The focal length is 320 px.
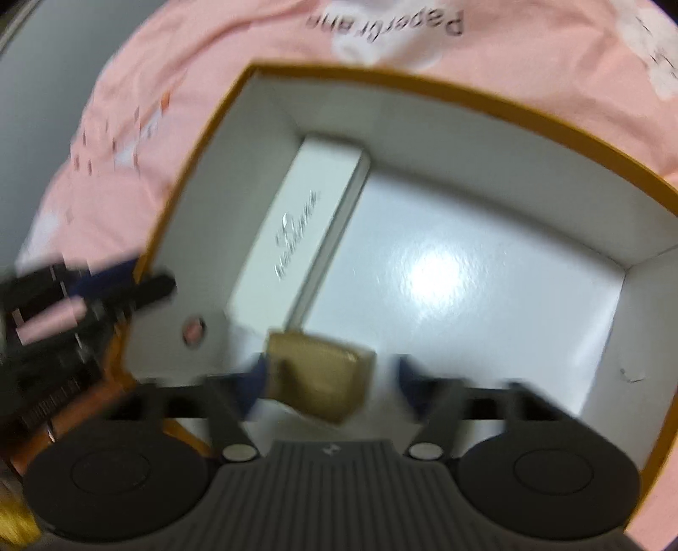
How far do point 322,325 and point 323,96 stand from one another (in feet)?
0.544

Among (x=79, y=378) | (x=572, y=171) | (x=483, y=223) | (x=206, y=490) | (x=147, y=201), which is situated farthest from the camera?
(x=147, y=201)

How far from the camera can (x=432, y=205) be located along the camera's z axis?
0.231 meters

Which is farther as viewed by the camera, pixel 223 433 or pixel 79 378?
pixel 79 378

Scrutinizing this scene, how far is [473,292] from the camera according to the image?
0.215 m

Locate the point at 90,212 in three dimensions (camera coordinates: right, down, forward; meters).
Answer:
(-0.252, -0.075, 0.249)

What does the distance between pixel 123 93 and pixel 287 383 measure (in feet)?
1.679

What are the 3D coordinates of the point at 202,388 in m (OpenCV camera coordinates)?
(-0.040, 0.031, 0.086)

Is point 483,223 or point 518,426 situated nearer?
point 518,426

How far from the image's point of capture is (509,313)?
205 mm

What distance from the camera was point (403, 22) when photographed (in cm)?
22.0

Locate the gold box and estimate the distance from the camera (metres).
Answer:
(318,381), 0.128 metres

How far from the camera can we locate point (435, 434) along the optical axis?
0.063 m

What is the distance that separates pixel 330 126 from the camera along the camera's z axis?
212 mm

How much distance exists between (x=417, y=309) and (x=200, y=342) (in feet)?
0.535

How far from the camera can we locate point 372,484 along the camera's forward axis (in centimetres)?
4.7

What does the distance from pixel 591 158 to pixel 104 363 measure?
0.825 ft

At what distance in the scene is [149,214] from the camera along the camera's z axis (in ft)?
0.797

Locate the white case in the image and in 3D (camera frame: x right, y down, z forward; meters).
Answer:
[305, 229], at (-0.022, -0.041, 0.226)
